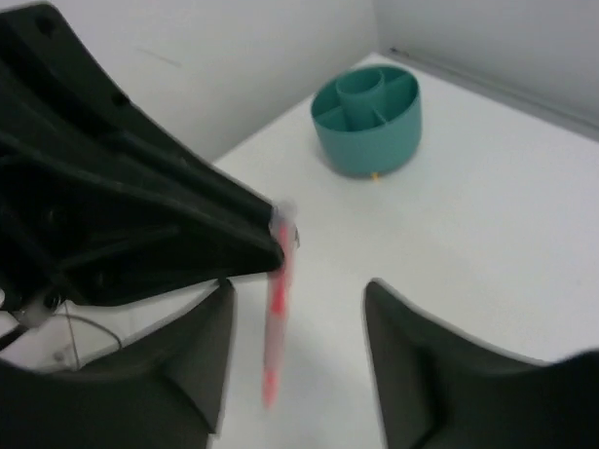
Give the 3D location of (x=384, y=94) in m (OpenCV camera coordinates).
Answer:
(0.110, -0.168, 0.496)

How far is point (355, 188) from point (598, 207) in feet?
0.936

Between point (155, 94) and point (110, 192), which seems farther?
point (155, 94)

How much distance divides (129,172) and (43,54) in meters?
0.049

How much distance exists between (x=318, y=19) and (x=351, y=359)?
63.5 centimetres

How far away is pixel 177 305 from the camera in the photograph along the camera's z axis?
20.19 inches

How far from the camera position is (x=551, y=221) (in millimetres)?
426

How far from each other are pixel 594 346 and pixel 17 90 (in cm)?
44.7

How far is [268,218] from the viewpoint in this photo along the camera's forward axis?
0.136m

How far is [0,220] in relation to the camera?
12.8 centimetres

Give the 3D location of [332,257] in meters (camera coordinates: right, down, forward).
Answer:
(0.042, 0.042, 0.486)

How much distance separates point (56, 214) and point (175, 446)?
95mm

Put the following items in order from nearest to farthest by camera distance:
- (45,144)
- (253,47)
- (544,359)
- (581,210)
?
(45,144) → (544,359) → (581,210) → (253,47)

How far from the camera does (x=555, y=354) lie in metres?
0.346

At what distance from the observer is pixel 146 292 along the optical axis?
0.146 metres

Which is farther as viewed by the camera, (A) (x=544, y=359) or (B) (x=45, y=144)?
(A) (x=544, y=359)

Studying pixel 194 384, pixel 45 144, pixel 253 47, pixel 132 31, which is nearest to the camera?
pixel 194 384

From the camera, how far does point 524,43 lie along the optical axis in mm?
559

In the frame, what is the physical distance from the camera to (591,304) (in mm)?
362

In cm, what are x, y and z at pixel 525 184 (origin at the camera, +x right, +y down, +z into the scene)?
(27.9, -4.9, 46.6)

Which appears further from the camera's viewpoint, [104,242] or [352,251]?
[352,251]

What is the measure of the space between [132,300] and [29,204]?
48 millimetres

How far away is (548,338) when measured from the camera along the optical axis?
0.356 metres
